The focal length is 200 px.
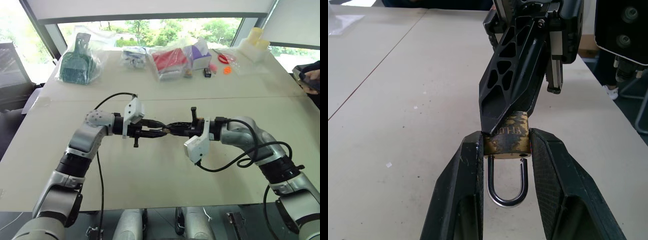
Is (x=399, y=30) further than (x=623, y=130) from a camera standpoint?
Yes

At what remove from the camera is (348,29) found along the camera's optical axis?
1.544ft

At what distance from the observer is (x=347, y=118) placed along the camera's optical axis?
24.6 centimetres

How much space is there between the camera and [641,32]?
10.3cm

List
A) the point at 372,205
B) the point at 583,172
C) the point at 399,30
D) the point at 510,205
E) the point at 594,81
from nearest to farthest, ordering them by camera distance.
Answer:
1. the point at 583,172
2. the point at 510,205
3. the point at 372,205
4. the point at 594,81
5. the point at 399,30

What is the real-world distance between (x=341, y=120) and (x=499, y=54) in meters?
0.23

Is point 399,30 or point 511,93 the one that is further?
point 399,30

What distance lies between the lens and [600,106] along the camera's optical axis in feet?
0.92

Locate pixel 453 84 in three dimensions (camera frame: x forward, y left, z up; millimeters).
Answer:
(311, 53, 57)

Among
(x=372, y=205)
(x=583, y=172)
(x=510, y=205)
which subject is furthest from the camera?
(x=372, y=205)

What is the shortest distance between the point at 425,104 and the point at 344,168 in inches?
4.65

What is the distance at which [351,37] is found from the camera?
0.44 meters

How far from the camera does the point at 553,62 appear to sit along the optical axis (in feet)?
0.43

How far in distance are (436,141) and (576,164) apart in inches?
7.04

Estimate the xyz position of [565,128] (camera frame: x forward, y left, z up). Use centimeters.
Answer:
(24.4, -9.5, -1.0)

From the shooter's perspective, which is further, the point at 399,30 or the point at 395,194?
the point at 399,30

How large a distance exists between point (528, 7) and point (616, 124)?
0.21 meters

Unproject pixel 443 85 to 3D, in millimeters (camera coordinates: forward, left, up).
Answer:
(307, 69, 55)

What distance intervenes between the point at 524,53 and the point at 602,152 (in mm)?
171

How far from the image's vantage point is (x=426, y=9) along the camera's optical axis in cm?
63.7

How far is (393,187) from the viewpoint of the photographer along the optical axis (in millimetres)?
180

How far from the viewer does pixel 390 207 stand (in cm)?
16.7

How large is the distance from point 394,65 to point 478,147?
333 mm
